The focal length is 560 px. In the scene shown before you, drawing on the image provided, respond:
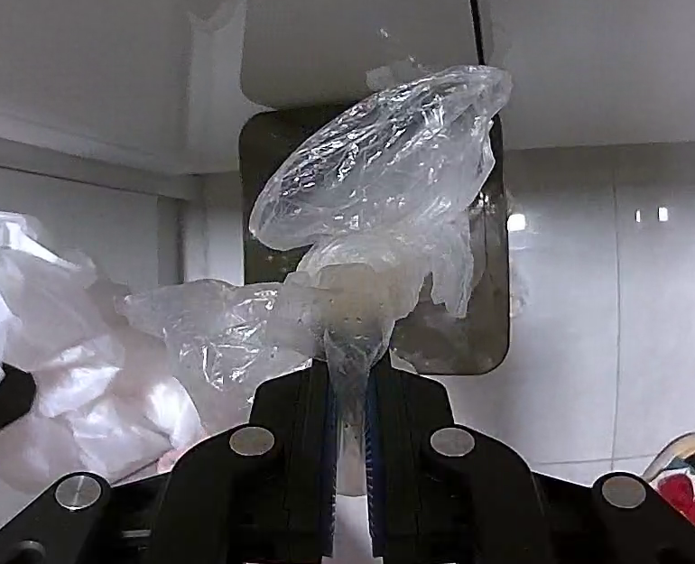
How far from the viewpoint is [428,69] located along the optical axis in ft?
1.038

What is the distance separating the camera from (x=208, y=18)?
234mm

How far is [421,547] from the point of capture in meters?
0.067

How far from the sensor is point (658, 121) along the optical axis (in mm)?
456

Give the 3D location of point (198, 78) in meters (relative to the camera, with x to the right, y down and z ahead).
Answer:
(-0.095, -0.127, 0.324)

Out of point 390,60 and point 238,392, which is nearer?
point 238,392

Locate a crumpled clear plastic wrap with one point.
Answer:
(390, 184)

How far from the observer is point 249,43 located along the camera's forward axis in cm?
26.9

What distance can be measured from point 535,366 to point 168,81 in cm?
57.4

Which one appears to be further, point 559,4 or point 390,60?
point 390,60

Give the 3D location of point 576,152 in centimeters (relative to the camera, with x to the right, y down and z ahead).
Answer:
(29.8, -16.1, 66.1)

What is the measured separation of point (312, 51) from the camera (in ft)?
0.943

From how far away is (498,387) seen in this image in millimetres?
714

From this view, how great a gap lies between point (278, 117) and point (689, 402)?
2.118 feet

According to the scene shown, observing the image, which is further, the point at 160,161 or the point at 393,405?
the point at 160,161

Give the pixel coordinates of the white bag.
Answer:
(2,310)

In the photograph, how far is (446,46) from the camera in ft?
0.908

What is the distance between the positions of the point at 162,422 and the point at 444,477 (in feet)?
0.352

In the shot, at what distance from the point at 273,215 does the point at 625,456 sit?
0.724m
